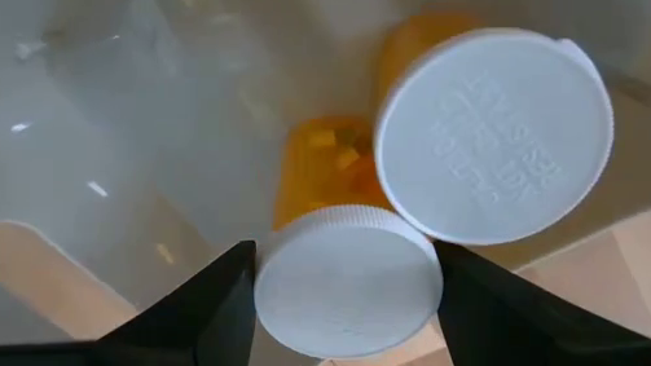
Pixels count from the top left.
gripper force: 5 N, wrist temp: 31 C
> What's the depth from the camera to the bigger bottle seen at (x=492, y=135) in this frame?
~3.3 inches
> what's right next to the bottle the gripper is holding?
Another orange bottle with a white cap is right next to it.
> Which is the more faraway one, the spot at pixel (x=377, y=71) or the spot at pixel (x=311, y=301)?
the spot at pixel (x=377, y=71)
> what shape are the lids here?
round, like discs
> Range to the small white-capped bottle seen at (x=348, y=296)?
~3.7 inches
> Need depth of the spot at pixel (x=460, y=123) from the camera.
~3.3 inches
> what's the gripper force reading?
5 N
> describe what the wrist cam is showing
Two orange pill bottles with white caps, one of them between black gripper fingers, over a shiny greyish surface with light wood-toned areas near the edges.
